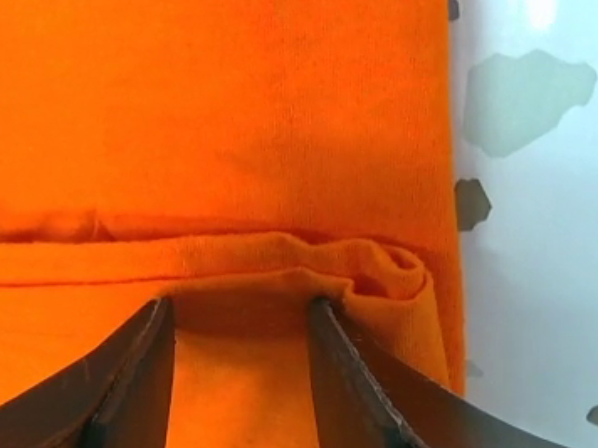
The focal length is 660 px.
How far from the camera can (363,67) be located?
0.133m

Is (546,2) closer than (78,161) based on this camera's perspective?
Yes

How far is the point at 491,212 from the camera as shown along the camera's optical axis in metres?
0.133

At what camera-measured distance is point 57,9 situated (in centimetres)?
15.8

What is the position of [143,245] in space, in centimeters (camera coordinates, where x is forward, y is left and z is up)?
(15.8, 3.8, -0.5)

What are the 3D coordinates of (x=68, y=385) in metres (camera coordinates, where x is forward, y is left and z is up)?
(0.090, 0.033, -0.023)

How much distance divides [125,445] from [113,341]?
27 millimetres

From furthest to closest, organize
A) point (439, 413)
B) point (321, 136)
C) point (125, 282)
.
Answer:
1. point (125, 282)
2. point (321, 136)
3. point (439, 413)

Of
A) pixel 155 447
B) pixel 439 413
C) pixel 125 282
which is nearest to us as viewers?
pixel 439 413

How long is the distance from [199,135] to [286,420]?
0.230 ft

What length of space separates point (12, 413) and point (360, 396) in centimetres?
4.5

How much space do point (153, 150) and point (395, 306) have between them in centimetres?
6.8

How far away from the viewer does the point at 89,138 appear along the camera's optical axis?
0.163m

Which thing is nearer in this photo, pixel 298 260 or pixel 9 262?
pixel 298 260

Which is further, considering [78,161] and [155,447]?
[78,161]

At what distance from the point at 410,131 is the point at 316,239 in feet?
0.102

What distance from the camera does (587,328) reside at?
0.132m

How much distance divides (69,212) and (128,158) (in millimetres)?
26

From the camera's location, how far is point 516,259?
0.439 feet

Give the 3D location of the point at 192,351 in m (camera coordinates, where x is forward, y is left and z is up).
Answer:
(0.161, 0.026, -0.031)

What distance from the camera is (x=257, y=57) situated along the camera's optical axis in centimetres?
14.0

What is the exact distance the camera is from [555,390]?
5.43 inches

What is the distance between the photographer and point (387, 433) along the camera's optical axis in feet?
0.247
